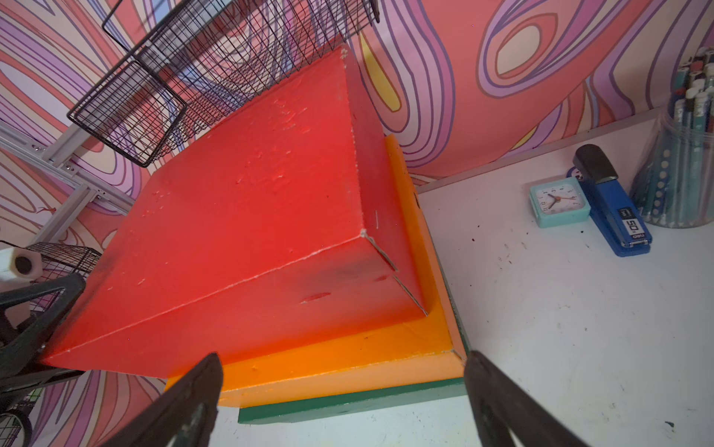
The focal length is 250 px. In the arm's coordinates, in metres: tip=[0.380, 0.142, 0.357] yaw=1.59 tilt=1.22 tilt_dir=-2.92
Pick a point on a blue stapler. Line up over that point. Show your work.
Blue stapler: at (616, 216)
Spot straight below the gripper: (472, 428)
Gap right in the picture ≈ 0.248 m
Gap up in the picture ≈ 0.205 m
Picture right, in the arm's axes = (cos(yaw), sin(yaw)) = (cos(1.59), sin(1.59)) = (-0.019, 1.000)
Picture up, in the arm's axes = (-sin(yaw), cos(yaw)) = (-1.000, -0.019)
Move = gap right × picture right + gap up × picture up = 0.248 × (-0.019, 1.000) + 0.205 × (-1.000, -0.019) = (-0.210, 0.244) m
Goal = tip + move = (0.380, 0.142) + (-0.210, 0.244) = (0.170, 0.386) m
Distance to move = √((-0.210)² + 0.244²) = 0.322 m
Already lined up (within 0.02 m)? 0.322 ≥ 0.02, so no
